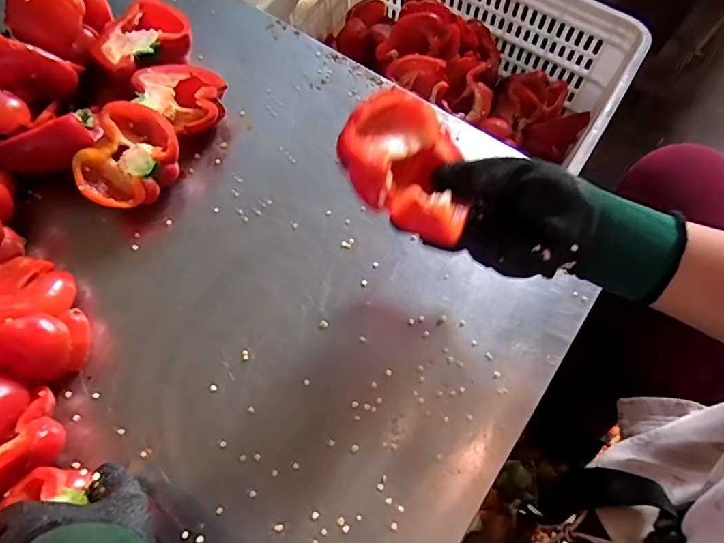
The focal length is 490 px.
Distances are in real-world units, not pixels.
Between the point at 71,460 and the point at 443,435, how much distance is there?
299 mm

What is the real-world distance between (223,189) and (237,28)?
0.21m

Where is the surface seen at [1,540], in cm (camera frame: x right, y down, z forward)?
(-21.8, 16.3, 30.2)

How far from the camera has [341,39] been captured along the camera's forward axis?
889 millimetres

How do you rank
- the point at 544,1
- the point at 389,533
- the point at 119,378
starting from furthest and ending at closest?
the point at 544,1 → the point at 119,378 → the point at 389,533

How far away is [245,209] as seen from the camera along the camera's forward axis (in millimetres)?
479

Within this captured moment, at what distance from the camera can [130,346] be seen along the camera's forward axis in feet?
1.42

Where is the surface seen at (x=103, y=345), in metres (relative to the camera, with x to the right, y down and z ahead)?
(-0.226, 0.065, 0.434)

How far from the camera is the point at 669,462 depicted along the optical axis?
0.35 m

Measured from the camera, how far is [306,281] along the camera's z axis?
0.45m

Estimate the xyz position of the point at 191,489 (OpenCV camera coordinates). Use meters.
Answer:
(-0.134, 0.172, 0.389)

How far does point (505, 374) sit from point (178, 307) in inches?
11.60

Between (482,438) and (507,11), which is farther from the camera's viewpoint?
(507,11)

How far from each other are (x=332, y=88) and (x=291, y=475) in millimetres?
391

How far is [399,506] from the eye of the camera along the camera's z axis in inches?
14.88

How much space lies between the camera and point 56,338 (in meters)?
0.40

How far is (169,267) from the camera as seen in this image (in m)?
0.46

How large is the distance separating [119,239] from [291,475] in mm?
272

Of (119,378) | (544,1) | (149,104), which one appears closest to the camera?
(119,378)

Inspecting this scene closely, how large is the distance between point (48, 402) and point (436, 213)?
33.7cm

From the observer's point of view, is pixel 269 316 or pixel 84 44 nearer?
pixel 269 316

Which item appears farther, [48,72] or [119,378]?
[48,72]

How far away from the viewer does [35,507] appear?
1.051 feet
